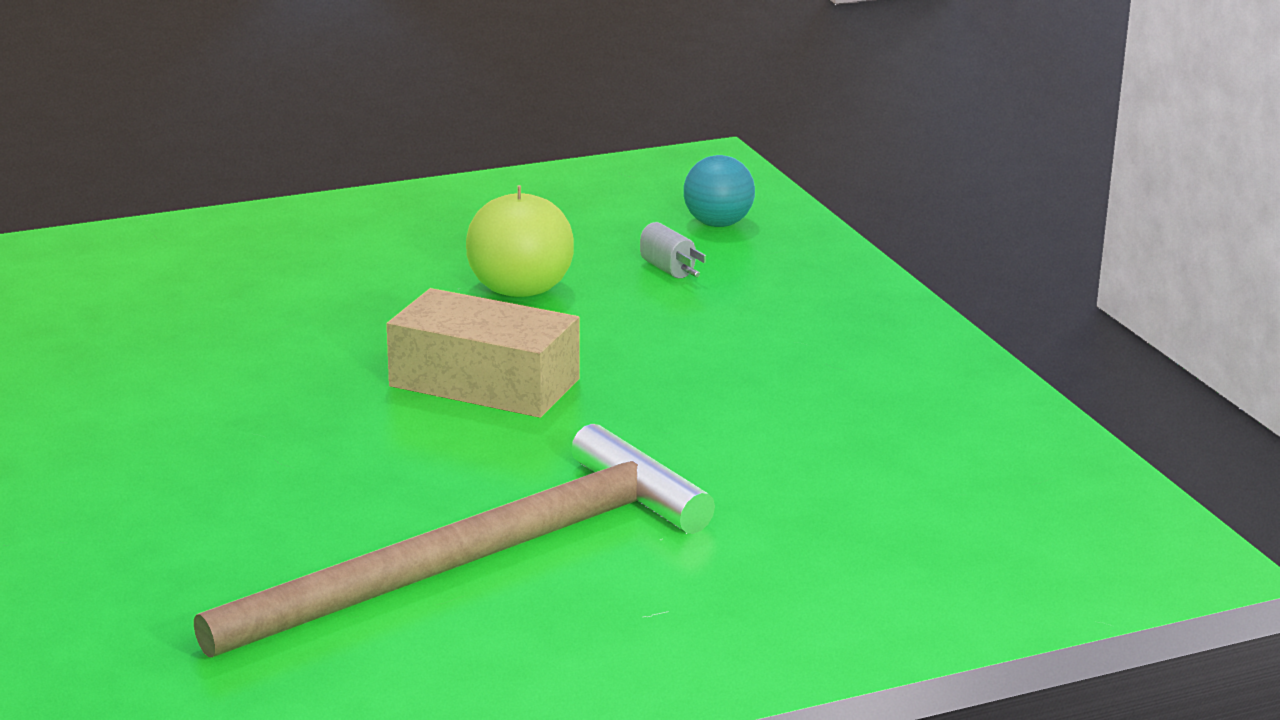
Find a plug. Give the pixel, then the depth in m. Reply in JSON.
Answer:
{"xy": [669, 251], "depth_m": 1.663}

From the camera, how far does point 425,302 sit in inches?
59.73

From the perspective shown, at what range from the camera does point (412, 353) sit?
1.49 meters

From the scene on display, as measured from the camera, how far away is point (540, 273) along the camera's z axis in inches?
63.36

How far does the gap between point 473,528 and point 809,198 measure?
62.6 cm

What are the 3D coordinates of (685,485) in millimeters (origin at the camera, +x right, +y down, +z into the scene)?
(27, 75, 1338)

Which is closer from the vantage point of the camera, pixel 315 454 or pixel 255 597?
pixel 255 597

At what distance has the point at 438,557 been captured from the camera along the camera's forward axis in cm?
127.7

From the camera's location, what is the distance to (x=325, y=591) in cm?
123.7

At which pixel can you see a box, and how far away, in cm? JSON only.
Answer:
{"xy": [483, 352], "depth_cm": 146.7}

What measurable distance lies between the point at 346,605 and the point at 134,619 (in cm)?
11.8

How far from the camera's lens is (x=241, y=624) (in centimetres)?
120.8

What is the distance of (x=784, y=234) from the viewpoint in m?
1.76

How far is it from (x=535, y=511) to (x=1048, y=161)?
2625mm

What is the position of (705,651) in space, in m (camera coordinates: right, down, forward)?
(0.036, 0.160, 1.225)

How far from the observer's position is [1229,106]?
288.4 centimetres

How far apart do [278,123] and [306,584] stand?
2.77 metres

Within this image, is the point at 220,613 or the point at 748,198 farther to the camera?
the point at 748,198

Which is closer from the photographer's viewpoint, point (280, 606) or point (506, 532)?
point (280, 606)
